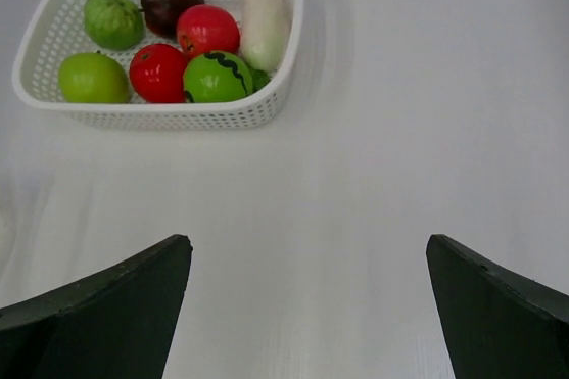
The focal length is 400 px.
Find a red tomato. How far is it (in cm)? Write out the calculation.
Pixel: (207, 28)
Edge pixels: (176, 34), (237, 26)
Apparent size = √((237 - 176)² + (34 - 26)²) = 62 px
Actual size ≈ 7.7 cm
Distance from the camera = focal length · actual size / apparent size = 400 · 7.7 / 62 = 49.7 cm
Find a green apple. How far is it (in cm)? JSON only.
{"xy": [91, 77], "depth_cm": 48.3}
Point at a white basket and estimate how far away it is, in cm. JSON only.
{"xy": [55, 36], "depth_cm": 53.8}
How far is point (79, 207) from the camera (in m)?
0.500
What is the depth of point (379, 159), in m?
0.479
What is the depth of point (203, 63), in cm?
45.2
